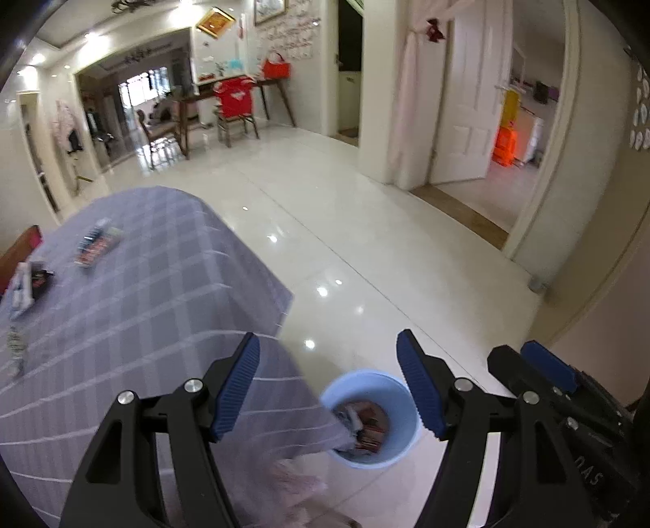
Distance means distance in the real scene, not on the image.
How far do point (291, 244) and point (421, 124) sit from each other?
1.130m

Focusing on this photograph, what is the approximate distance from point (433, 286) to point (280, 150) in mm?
1936

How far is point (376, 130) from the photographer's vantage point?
1443 mm

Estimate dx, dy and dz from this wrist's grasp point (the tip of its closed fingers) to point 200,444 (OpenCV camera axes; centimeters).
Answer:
(-3.1, 0.9, -8.5)

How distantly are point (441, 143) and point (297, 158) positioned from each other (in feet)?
3.966

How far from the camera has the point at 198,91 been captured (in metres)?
2.752

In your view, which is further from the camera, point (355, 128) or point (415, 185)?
point (355, 128)

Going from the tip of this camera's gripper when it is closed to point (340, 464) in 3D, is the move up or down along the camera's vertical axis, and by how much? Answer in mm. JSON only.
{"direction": "down", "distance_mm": 534}

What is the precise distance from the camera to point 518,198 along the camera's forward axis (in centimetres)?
172.2

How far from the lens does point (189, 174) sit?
1.947 metres

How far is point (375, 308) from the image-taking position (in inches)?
37.61

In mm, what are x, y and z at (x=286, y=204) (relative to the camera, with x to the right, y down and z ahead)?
(-248, -418, 1488)

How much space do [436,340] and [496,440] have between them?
0.466 m

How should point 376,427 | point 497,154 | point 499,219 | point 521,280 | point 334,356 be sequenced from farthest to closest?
point 497,154 > point 499,219 > point 521,280 > point 334,356 > point 376,427

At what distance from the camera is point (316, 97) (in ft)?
7.292

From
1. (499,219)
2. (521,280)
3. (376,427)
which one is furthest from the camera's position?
(499,219)

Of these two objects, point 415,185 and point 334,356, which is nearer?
point 334,356

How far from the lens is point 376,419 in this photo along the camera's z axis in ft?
2.035

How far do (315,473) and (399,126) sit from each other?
5.654ft

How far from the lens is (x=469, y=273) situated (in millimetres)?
1086

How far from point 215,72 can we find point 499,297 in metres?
4.612

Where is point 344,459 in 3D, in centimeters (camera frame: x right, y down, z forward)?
(3.7, 37.7, 39.3)

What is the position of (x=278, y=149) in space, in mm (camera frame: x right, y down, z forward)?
(-474, -1200, 2209)

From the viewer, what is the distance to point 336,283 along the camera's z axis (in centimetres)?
104.6

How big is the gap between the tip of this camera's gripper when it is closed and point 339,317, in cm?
81.2

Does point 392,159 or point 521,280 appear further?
point 392,159

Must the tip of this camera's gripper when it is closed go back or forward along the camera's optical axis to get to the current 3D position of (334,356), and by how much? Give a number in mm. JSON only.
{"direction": "forward", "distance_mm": 688}
